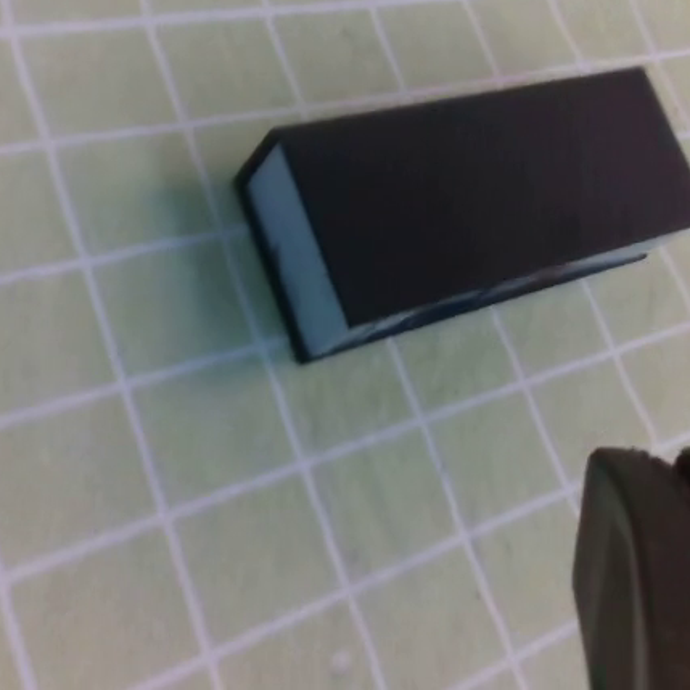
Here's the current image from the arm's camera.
Would you mind estimating how wide the case is? Use a full sentence.
Answer: The breadth of the case is about 7.0 cm.
i need the depth for the case
Use a full sentence.
Answer: The depth at the case is 31.7 cm.
